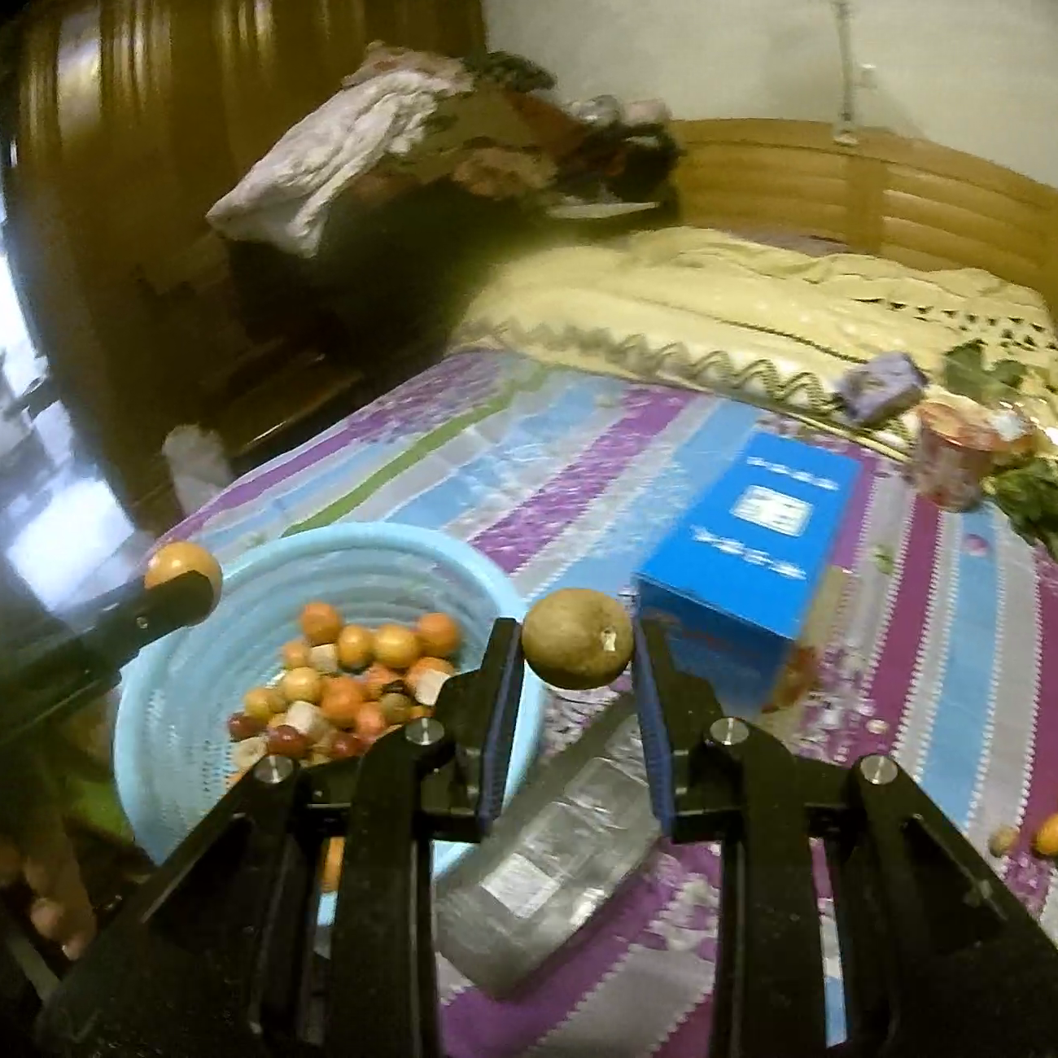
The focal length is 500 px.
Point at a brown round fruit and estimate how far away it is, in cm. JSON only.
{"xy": [579, 640], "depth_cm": 11.0}
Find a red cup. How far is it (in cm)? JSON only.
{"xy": [957, 456], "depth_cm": 47.5}
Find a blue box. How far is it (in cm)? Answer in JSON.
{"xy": [758, 562], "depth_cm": 23.6}
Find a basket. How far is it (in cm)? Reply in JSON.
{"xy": [172, 717], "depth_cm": 30.2}
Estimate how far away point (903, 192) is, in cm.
105.7
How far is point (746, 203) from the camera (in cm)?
140.1
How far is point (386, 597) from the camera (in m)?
0.440
